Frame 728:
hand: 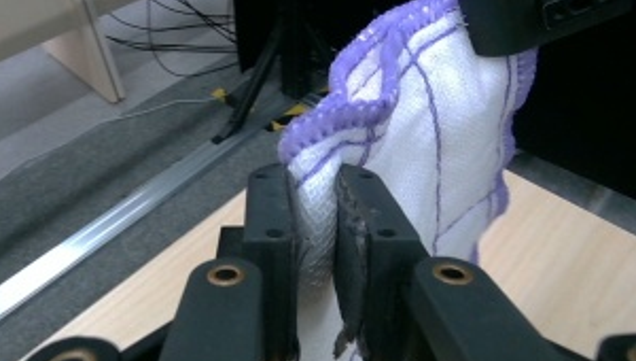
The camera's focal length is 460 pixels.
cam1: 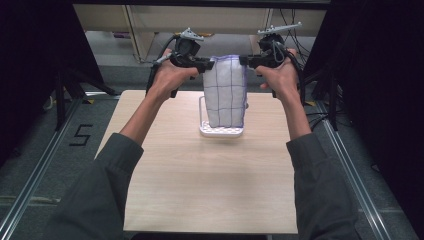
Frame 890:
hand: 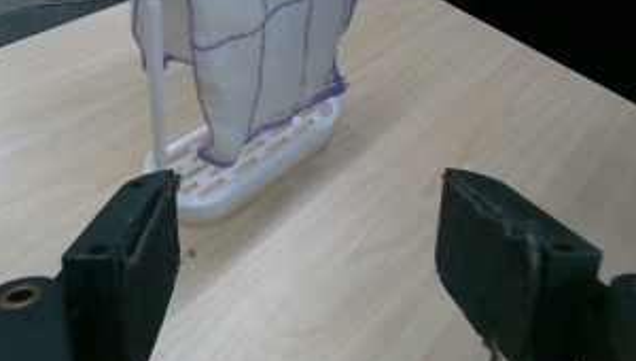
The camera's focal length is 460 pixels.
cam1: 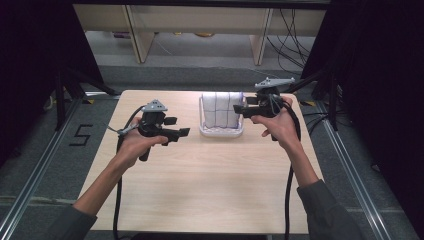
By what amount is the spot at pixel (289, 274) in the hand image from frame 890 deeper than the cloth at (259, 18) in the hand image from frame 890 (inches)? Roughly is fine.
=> 3
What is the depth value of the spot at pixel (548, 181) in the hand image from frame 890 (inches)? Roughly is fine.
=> 16
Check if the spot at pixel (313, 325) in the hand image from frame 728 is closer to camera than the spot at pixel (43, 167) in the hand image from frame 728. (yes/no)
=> yes
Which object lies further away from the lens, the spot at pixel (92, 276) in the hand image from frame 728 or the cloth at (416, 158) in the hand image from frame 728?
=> spot at pixel (92, 276) in the hand image from frame 728
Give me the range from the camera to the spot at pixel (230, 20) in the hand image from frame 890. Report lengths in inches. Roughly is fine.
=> 8
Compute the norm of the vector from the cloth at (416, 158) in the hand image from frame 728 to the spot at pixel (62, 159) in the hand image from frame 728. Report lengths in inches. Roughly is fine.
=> 60
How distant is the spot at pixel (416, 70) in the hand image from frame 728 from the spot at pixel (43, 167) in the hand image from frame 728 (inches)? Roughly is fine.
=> 60
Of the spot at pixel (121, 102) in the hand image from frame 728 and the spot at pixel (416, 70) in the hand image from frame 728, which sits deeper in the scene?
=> spot at pixel (121, 102) in the hand image from frame 728
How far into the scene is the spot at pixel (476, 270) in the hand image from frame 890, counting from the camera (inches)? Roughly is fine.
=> 3
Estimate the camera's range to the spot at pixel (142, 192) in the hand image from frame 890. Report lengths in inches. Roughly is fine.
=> 3
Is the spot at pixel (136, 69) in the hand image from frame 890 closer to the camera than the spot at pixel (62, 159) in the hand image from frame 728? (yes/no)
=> yes
